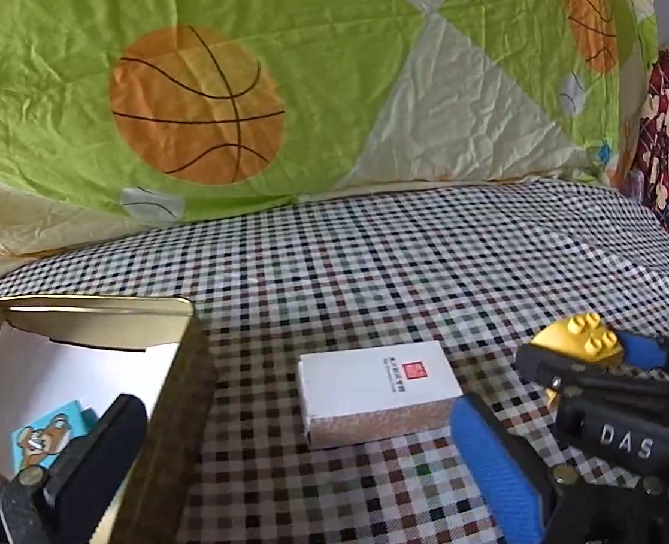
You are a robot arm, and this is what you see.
Q: Determine whether the gold tin at pixel column 182, row 422 is positioned farther from the camera than the basketball-print sheet at pixel column 200, row 105.
A: no
Q: Distance from the teal bear block at pixel column 45, row 440 to the basketball-print sheet at pixel column 200, row 105?
A: 281mm
Q: Looking at this photo, what's the depth of point column 94, row 244?
A: 341mm
Q: How much distance separates the camera from point column 219, row 356?
A: 218mm
Q: Where along the depth axis is the teal bear block at pixel column 45, row 440, counting from the camera?
A: 98mm
